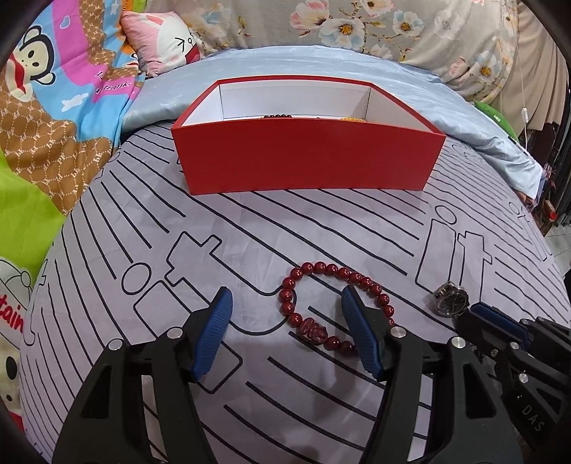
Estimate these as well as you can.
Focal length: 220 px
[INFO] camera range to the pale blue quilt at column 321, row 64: 52.5 centimetres
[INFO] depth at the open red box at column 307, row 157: 16.1 centimetres
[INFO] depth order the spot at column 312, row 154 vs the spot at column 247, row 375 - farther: the spot at column 312, row 154
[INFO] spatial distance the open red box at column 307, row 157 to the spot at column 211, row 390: 16.7 centimetres
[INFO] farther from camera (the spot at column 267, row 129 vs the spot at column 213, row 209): the spot at column 213, row 209
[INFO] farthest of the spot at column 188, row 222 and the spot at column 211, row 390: the spot at column 188, row 222
